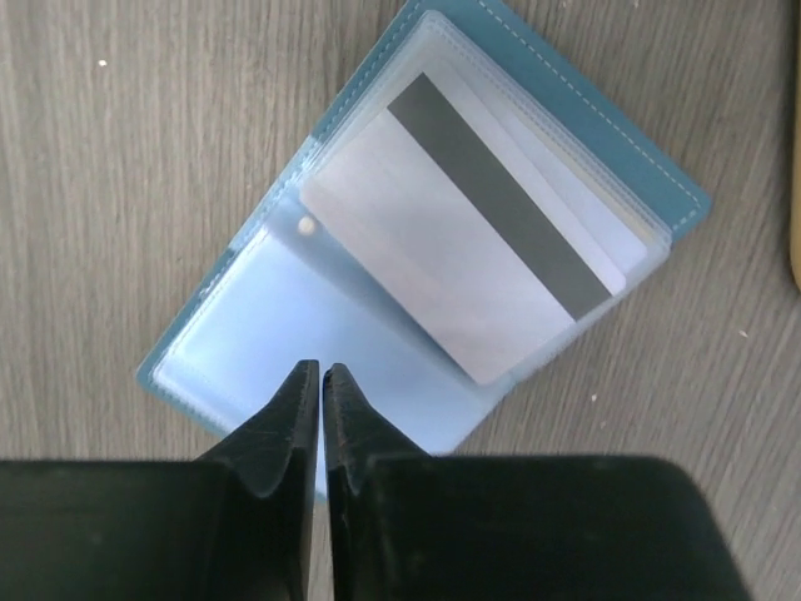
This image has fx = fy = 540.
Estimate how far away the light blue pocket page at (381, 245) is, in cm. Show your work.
Actual span ≈ 9.9 cm
Edges: (289, 162), (526, 376)
Apparent span = √((526 − 289)² + (376 − 162)²) = 319 px
Distance from the camera = focal length × actual span / apparent span = 540 × 9.9 / 319 = 16.8 cm
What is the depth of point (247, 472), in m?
0.074
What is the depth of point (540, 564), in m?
0.030
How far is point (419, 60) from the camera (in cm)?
13.9
